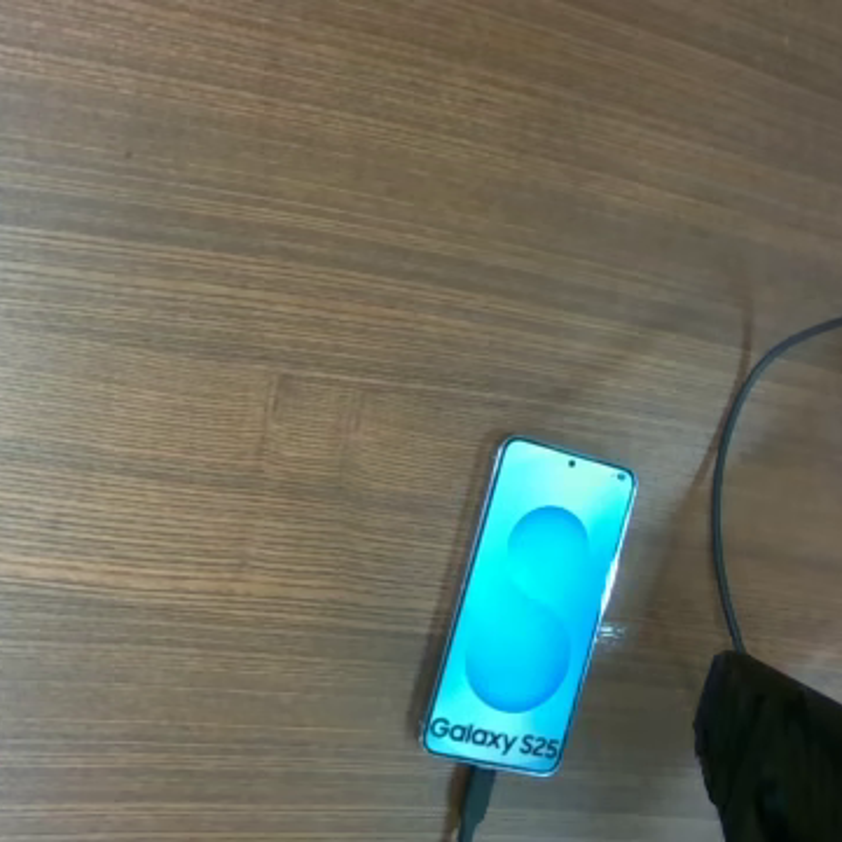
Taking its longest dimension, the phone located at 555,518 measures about 144 millimeters.
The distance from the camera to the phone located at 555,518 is 341 millimeters.
